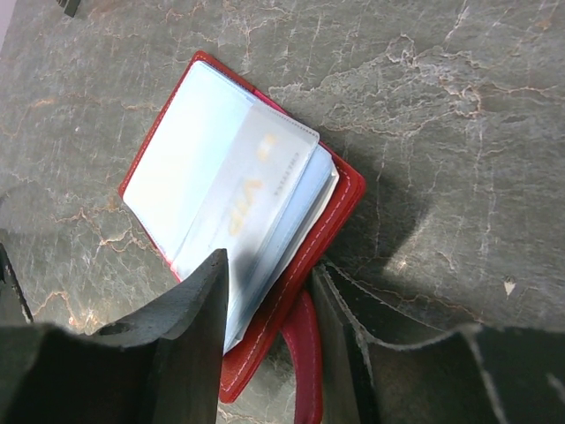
Question: Check which of the point at (x=356, y=357) and the point at (x=299, y=155) is farther from the camera.
Answer: point at (x=299, y=155)

Question: Let me check the distance from the point at (x=356, y=357) to the point at (x=399, y=269). Measure in cm. Round it.
Answer: 7

Question: Please estimate how far the point at (x=181, y=54) lies from the point at (x=138, y=223). Measure in cm. Round it.
Answer: 11

